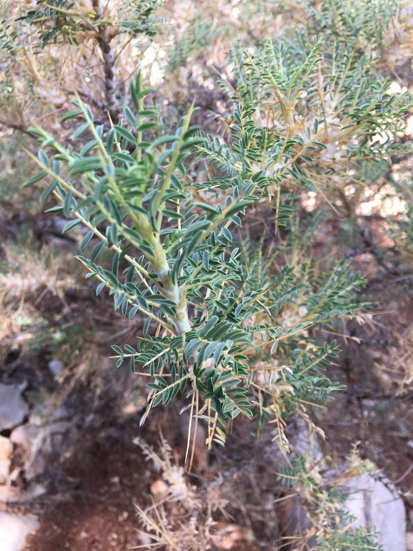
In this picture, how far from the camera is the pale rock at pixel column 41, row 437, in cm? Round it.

58 cm

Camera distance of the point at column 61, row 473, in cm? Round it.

55 cm

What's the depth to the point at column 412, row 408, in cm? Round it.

50 cm

